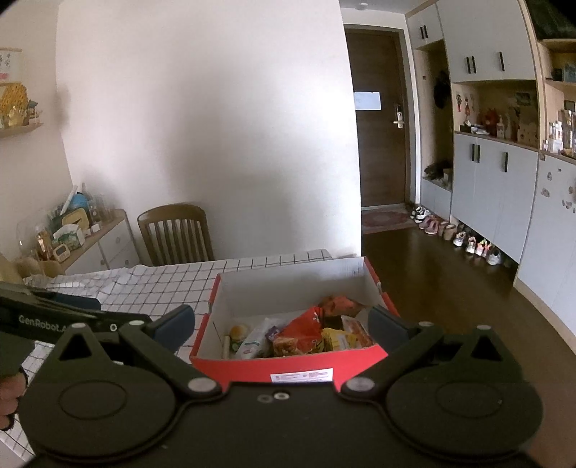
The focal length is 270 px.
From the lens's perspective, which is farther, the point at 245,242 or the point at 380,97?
the point at 380,97

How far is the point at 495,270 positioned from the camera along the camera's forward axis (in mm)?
1653

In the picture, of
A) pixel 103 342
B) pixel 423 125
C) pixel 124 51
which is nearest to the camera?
pixel 103 342

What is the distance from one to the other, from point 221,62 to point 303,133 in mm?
530

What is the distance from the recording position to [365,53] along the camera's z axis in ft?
7.41

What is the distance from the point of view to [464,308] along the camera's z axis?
139.9 centimetres

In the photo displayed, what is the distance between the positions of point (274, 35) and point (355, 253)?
1240 mm

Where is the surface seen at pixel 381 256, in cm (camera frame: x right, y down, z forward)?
(81.8, 8.6, 212.5)

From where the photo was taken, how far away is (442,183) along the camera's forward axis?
232.3 cm

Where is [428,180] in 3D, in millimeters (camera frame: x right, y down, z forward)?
(1574, -701, 2536)

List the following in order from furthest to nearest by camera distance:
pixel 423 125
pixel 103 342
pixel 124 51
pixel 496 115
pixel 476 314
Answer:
1. pixel 423 125
2. pixel 496 115
3. pixel 476 314
4. pixel 124 51
5. pixel 103 342

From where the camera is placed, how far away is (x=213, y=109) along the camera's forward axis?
3.689ft

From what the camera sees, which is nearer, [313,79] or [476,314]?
[313,79]

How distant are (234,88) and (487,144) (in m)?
1.83

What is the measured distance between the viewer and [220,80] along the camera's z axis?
1061mm

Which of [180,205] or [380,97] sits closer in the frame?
[180,205]

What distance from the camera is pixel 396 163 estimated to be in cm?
282.1

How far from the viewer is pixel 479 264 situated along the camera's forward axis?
176.6 centimetres

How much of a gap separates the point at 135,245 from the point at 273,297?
1.22 meters

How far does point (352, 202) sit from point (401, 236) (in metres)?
1.28

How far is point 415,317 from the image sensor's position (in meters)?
1.44

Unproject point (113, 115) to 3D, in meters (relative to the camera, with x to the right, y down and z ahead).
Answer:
(-0.892, -0.686, 1.081)

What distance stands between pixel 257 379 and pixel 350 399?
30.6 cm
